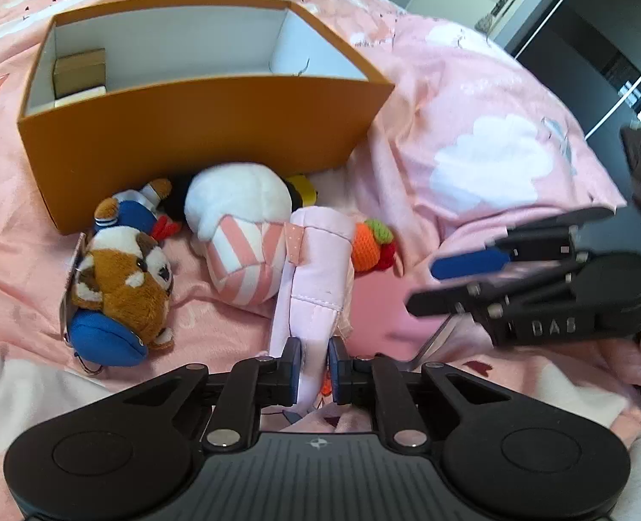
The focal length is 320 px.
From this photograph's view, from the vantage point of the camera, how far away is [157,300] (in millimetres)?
142

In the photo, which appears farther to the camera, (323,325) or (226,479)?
(323,325)

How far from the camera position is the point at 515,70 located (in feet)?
1.056

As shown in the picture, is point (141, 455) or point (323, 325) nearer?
point (141, 455)

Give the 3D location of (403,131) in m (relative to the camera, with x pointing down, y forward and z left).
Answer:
(-0.132, 0.300, -0.085)

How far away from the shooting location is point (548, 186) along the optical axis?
251 mm

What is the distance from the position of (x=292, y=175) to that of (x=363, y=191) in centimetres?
7.0

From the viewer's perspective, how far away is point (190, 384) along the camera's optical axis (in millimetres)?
80

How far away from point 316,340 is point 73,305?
113mm

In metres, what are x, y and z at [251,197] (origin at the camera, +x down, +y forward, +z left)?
(-0.039, 0.192, 0.043)

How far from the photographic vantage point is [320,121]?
9.37 inches

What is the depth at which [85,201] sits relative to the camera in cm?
16.8

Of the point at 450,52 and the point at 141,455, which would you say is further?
the point at 450,52

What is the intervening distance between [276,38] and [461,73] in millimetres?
234

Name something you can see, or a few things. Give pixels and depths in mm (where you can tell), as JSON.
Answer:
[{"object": "pink cloud-print duvet", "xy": [487, 163], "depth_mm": 275}, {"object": "pale pink fabric pouch", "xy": [316, 265]}, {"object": "orange box", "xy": [197, 125], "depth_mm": 178}, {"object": "sailor-dressed plush", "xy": [133, 206], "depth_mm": 163}, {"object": "small brown carton", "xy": [80, 71], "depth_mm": 194}, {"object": "red panda plush", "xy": [125, 278], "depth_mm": 126}]

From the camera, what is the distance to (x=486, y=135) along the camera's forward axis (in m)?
0.276

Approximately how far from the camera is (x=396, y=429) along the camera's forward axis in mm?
61

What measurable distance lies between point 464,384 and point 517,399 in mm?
19
